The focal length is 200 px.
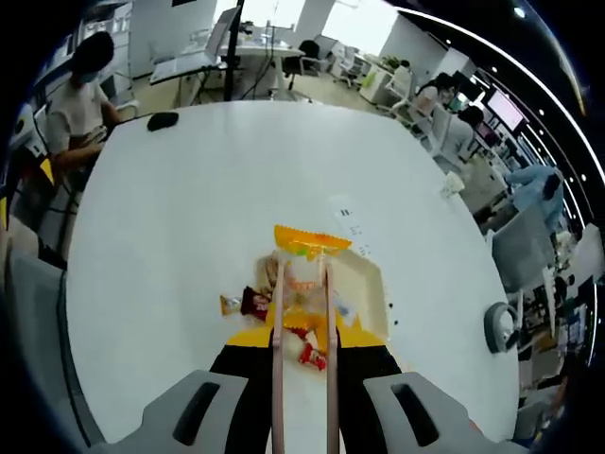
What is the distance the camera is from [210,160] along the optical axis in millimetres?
368

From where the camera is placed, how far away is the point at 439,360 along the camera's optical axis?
0.277m

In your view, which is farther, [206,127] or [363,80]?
[363,80]

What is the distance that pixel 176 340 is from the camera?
0.663 ft

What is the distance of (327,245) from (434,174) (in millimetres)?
714

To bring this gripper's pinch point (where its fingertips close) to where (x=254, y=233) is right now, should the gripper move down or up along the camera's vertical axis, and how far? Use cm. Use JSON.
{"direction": "up", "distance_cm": 5.7}

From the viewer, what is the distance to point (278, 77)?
5.227 feet

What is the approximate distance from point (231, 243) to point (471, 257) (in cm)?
64.3

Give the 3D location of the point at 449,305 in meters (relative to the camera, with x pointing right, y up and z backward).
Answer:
(0.326, -0.162, -0.350)

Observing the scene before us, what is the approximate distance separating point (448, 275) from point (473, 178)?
2.075m

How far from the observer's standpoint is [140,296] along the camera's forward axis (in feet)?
0.691

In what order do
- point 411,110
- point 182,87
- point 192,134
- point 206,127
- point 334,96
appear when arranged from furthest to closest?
point 334,96 > point 182,87 > point 411,110 > point 206,127 > point 192,134

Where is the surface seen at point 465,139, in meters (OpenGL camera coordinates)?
(1.339, 0.795, -1.142)

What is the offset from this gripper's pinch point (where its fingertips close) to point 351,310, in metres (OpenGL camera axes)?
(0.055, -0.058, -0.148)

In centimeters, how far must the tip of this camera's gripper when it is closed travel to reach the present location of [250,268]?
18.4

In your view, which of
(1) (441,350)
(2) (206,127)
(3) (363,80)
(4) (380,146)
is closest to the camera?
(1) (441,350)

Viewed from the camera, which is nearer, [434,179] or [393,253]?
[393,253]

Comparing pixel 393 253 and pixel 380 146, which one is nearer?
pixel 393 253

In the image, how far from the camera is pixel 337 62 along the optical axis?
9.952 ft

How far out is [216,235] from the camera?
295 millimetres

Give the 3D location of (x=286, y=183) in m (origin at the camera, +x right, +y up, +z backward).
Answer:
(-0.038, 0.101, -0.388)

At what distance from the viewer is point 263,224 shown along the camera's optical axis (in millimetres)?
328

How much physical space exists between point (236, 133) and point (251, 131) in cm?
3.9

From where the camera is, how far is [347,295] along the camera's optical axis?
0.298 m

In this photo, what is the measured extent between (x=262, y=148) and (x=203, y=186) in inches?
6.55

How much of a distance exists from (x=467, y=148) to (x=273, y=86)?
2.259 m

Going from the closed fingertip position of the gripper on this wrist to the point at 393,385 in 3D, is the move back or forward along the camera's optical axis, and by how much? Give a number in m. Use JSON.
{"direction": "back", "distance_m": 0.079}
